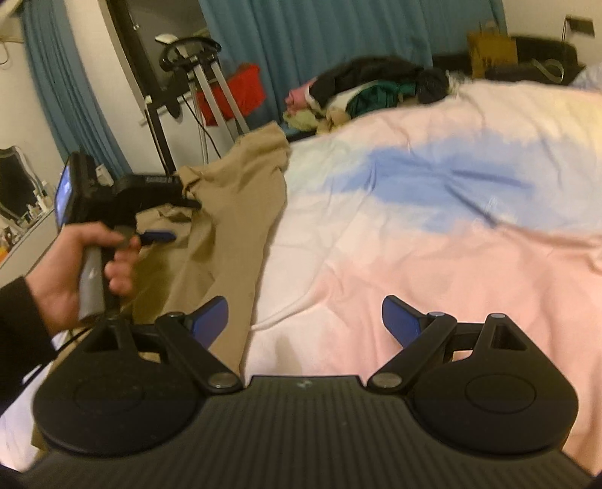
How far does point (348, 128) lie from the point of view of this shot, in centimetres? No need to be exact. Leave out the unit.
54
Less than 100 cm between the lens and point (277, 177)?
Yes
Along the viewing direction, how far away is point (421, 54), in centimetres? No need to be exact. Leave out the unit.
120
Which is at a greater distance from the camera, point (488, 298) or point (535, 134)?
point (535, 134)
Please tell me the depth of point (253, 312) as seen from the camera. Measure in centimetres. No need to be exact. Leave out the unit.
26
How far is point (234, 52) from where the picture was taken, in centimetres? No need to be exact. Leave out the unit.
120
